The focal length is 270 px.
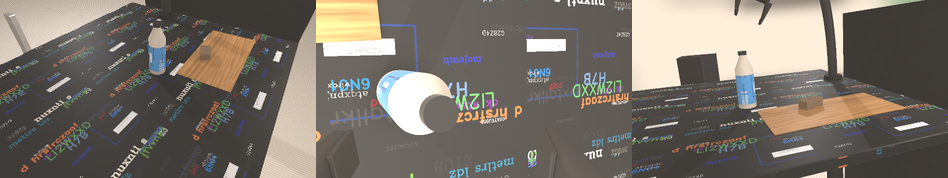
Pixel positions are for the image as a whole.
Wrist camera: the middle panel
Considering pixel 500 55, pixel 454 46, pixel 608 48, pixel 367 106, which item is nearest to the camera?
pixel 367 106

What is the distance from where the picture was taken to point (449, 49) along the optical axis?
0.424 meters

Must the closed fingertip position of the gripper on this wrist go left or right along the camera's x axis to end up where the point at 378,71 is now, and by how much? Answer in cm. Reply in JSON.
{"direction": "left", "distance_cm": 12.3}

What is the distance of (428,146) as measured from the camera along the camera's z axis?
42.2 centimetres

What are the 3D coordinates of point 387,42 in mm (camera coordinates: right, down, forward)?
(-122, -66, 384)

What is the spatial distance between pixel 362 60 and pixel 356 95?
0.048 meters

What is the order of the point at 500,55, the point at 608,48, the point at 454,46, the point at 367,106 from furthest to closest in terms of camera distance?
the point at 608,48 → the point at 500,55 → the point at 454,46 → the point at 367,106

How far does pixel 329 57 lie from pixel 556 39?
0.381 meters

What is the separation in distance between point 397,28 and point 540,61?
259mm

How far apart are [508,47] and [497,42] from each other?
2.3cm

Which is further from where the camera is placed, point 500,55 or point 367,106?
point 500,55

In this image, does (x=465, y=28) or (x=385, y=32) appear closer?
(x=385, y=32)

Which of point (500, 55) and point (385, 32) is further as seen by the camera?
point (500, 55)

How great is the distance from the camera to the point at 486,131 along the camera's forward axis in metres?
0.464

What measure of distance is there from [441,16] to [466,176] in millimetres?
262

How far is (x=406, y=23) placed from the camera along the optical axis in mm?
393

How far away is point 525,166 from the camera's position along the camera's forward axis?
0.505 metres

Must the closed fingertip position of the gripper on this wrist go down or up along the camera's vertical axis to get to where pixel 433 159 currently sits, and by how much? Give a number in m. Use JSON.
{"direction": "down", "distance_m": 0.088}

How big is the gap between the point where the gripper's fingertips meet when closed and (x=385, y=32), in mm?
309

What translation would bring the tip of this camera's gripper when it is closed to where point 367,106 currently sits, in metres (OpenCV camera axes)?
(-0.138, 0.001, 0.267)

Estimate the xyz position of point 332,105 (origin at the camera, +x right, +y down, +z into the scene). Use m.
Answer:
(-0.188, 0.021, 0.362)

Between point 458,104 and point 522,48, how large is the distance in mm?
154

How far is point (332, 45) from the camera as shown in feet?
1.168

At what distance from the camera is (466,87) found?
44.1cm

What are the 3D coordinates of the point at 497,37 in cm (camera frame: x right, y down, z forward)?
(4.0, -8.7, 45.8)

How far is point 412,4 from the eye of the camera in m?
0.394

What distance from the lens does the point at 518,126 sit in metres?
0.490
